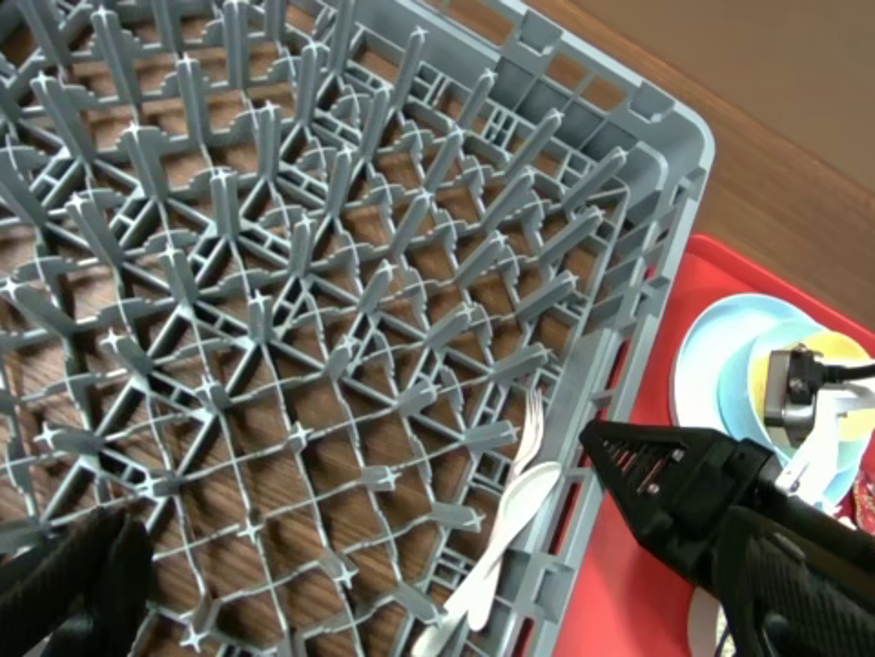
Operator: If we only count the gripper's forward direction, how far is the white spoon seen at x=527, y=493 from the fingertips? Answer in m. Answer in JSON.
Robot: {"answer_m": 0.211}
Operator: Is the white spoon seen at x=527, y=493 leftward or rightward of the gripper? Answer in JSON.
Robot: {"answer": "right"}
